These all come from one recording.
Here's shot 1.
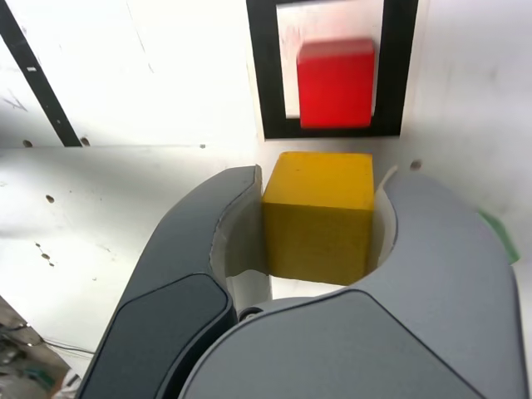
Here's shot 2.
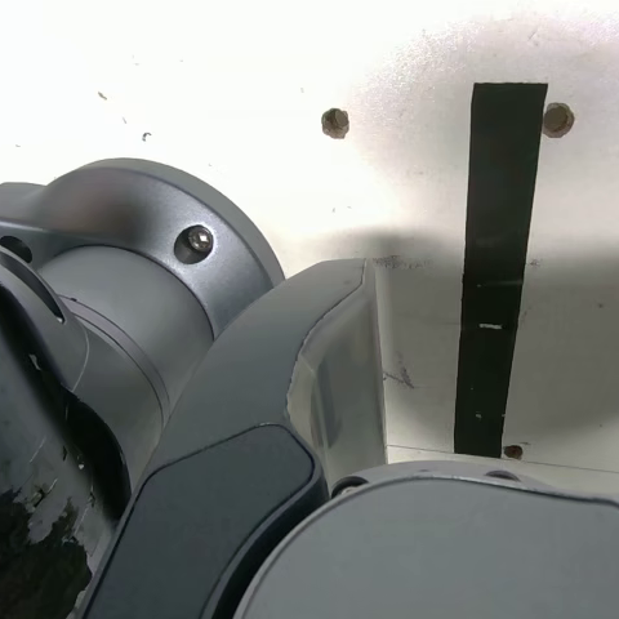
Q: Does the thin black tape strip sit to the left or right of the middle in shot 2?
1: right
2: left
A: 1: right
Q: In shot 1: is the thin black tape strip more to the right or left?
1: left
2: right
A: 1: left
